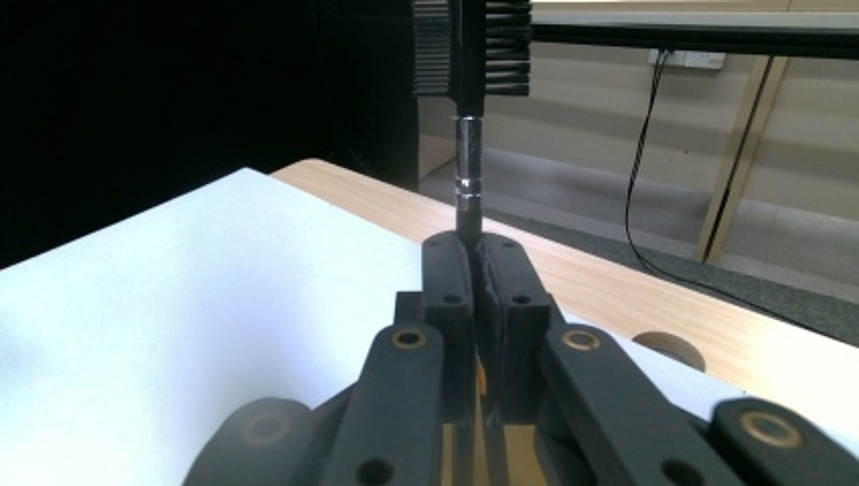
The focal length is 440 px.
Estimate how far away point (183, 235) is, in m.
0.467
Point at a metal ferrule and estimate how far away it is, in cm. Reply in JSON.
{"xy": [469, 124], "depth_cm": 9.7}
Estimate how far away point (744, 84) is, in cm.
106.3
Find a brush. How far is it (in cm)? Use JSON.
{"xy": [473, 35], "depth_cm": 9.2}
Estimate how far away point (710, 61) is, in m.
1.077
